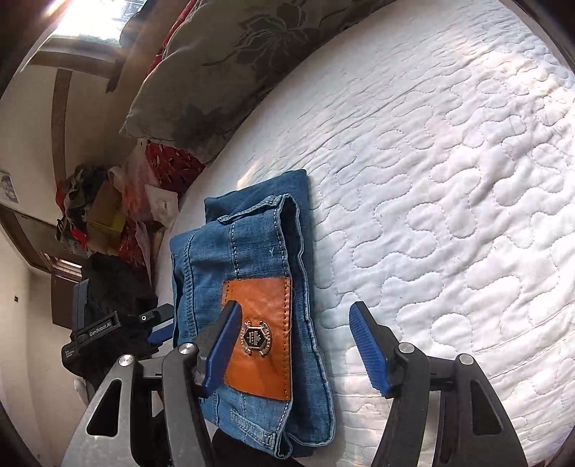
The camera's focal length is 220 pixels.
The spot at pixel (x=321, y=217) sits 164mm from the camera.
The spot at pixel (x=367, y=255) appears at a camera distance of 130mm.
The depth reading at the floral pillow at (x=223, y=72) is 291mm.
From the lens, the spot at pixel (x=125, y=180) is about 714mm away.
